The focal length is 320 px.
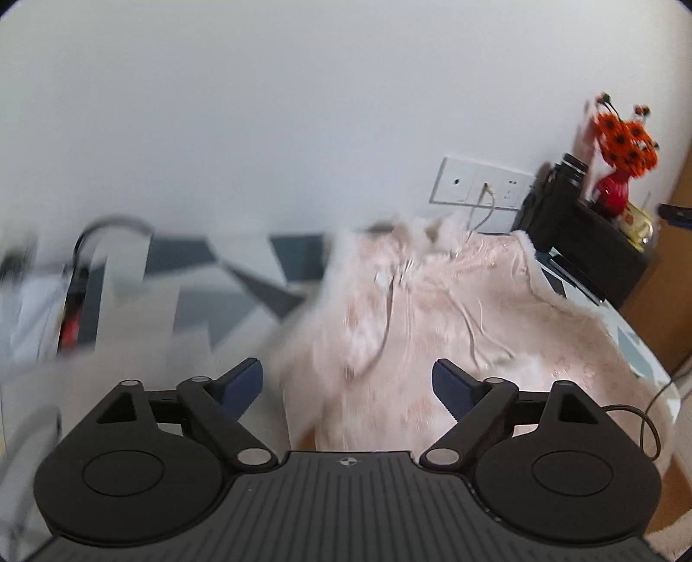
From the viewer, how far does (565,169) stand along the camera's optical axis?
0.579 m

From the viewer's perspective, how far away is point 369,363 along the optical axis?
0.336 metres

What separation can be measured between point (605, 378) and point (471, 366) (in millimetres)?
241

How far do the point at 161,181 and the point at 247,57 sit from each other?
8.02 inches

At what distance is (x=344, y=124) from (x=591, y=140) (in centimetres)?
74.5

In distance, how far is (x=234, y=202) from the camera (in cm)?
44.3

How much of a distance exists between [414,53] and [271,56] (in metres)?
0.214

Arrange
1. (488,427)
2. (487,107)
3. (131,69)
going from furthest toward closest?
(487,107), (131,69), (488,427)

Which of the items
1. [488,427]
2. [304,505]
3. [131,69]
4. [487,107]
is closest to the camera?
[304,505]

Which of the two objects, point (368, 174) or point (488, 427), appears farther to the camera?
point (368, 174)

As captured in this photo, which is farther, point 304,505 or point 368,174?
point 368,174

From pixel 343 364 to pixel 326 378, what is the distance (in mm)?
25

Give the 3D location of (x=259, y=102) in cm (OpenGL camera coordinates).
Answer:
(-11.7, 24.3, -36.5)

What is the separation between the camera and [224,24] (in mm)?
279

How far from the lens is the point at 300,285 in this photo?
0.421 meters

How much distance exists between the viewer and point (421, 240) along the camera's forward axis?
1.635 ft

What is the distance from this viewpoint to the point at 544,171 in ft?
2.131

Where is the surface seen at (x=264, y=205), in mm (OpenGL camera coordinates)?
(-125, 121, -466)

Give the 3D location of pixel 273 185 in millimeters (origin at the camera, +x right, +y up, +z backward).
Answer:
(-110, 148, -451)

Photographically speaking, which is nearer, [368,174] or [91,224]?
[91,224]

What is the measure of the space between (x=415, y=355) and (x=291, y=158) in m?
0.317

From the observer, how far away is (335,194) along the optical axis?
503mm

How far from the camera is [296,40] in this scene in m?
0.325
